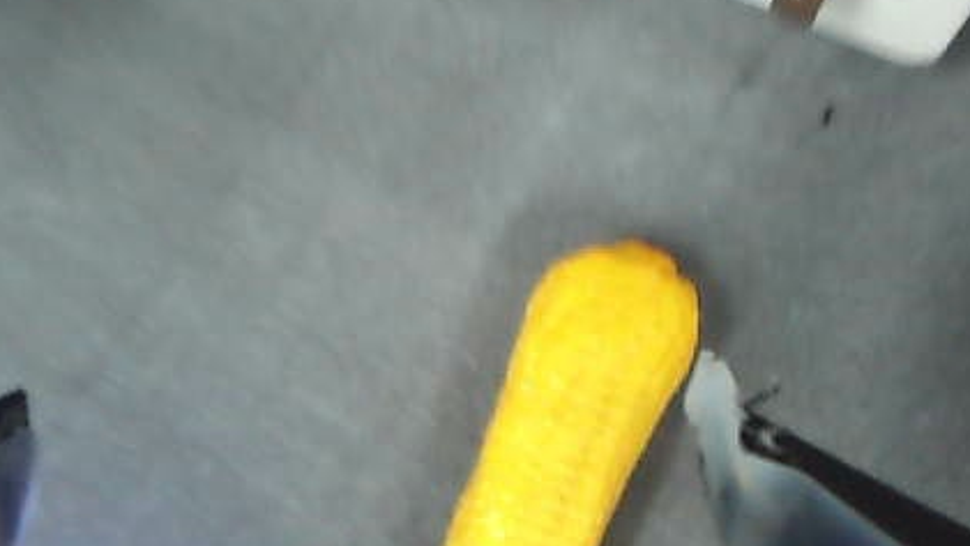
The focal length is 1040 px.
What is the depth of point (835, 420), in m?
0.271
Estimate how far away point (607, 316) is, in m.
0.269
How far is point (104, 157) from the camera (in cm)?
33.6
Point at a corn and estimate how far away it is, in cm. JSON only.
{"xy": [565, 478], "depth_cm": 26.5}
